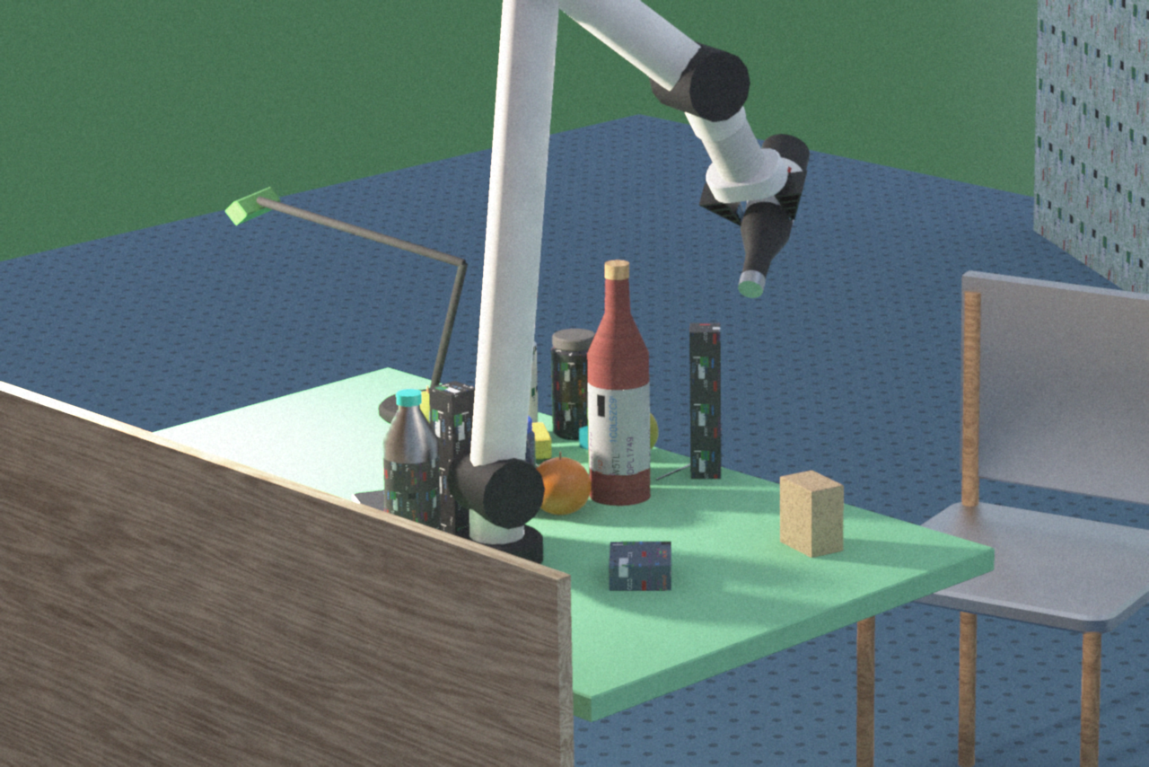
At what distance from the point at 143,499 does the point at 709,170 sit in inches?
30.80

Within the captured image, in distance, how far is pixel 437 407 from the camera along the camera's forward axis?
14.640 ft

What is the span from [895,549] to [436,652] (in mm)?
649

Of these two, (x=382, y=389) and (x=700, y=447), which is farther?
(x=382, y=389)

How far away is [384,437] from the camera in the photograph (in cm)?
443.0

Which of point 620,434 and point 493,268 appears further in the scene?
point 620,434

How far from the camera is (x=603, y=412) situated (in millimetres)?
4577

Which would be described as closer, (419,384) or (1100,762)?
(419,384)

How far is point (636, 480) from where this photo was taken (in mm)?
4604

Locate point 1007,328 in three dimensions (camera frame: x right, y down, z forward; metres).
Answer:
(0.696, -0.089, 5.973)

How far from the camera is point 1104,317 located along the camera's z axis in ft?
19.288

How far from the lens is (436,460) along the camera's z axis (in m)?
4.432

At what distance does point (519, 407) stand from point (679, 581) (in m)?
0.277

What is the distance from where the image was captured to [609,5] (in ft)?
13.917

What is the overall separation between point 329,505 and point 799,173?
0.718 metres

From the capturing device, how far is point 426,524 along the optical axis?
443.9cm

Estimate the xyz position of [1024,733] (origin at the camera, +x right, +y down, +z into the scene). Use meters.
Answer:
(0.770, 0.598, 6.351)
